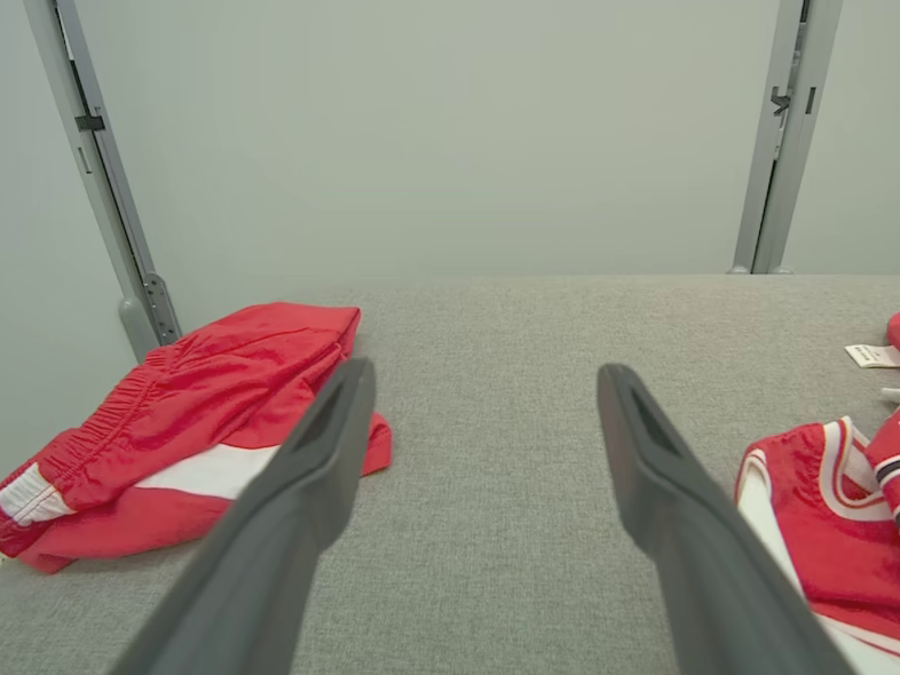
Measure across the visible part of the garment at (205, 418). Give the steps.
Physical size ~ 22.7 cm
Endpoints: (33, 565), (335, 308)
Size in the image = sqrt((335 - 33)**2 + (565 - 308)**2) = 397 px
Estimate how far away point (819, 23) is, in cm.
70.9
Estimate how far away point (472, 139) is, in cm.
81.3
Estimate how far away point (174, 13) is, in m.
0.75
